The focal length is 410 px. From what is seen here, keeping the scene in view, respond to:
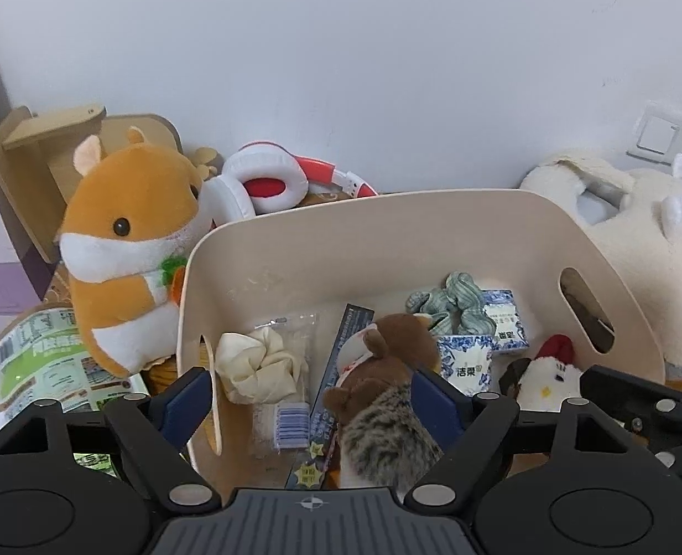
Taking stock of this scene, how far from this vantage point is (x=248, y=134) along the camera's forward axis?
0.41 metres

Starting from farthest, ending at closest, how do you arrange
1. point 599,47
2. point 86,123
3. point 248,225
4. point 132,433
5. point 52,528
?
point 599,47
point 86,123
point 248,225
point 132,433
point 52,528

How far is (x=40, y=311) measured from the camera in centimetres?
30.5

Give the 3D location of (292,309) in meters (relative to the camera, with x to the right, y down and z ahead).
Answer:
(-0.040, 0.027, 0.346)

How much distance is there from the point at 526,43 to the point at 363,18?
174 mm

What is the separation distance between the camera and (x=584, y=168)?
375 millimetres

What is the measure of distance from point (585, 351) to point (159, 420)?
31.6 centimetres

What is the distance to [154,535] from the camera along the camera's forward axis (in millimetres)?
49

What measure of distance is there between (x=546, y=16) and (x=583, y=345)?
0.32 meters

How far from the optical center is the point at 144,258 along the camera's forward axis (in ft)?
0.77

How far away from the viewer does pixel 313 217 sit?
28.5 centimetres

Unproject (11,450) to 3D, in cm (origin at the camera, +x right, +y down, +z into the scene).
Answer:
(-7.2, 3.9, 6.4)

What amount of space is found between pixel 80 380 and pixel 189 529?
11.46 inches

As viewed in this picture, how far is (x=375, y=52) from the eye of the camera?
1.175 feet

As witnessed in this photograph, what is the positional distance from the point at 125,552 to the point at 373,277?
1.014 feet

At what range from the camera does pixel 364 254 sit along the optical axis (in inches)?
12.71

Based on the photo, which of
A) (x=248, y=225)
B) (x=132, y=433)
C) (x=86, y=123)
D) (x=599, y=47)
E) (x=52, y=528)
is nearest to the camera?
(x=52, y=528)

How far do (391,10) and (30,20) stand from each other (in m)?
0.36

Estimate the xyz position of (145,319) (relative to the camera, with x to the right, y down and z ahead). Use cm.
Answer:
(-12.8, 2.8, 25.0)

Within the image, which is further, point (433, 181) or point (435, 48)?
point (433, 181)

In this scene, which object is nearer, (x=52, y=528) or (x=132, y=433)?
(x=52, y=528)

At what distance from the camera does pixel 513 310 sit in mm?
356

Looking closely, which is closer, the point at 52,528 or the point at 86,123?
the point at 52,528
